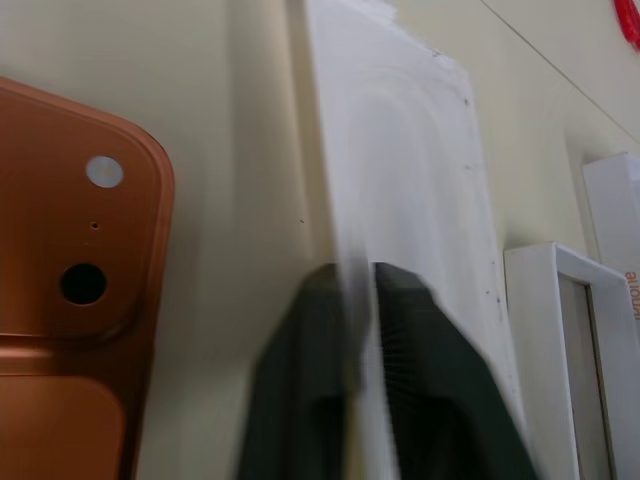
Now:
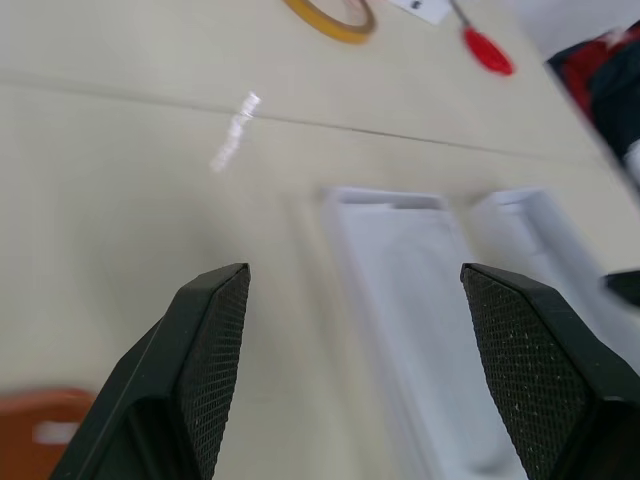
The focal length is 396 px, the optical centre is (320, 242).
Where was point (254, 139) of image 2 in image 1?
out of view
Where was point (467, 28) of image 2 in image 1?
out of view
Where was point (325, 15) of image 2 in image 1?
out of view
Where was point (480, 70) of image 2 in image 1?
[617, 32]
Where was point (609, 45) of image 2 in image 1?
out of view
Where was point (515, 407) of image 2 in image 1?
on the gripper
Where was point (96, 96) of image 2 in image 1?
out of view
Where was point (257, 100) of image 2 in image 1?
out of view
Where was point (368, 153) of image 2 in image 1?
[505, 58]
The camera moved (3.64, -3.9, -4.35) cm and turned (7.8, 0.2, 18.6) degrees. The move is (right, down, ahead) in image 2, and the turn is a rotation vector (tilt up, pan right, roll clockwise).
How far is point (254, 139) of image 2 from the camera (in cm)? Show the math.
Same point in image 1: out of view, so can't triangulate
Estimated depth ≈ 22.9 cm
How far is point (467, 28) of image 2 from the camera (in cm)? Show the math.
Same point in image 1: out of view, so can't triangulate
Estimated depth ≈ 54.0 cm
